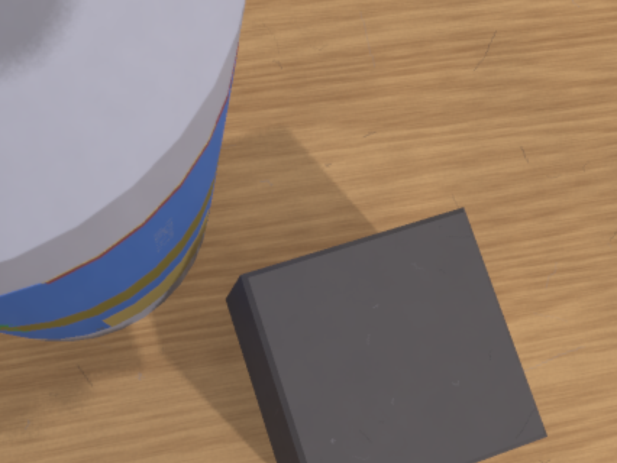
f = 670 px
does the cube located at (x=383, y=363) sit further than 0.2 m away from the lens No.
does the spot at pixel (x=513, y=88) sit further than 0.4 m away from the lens No.
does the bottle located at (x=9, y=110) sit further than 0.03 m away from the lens Yes.
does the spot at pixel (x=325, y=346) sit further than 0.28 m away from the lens No.
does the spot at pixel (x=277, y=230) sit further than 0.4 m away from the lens No.
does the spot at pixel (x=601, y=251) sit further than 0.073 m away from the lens Yes.
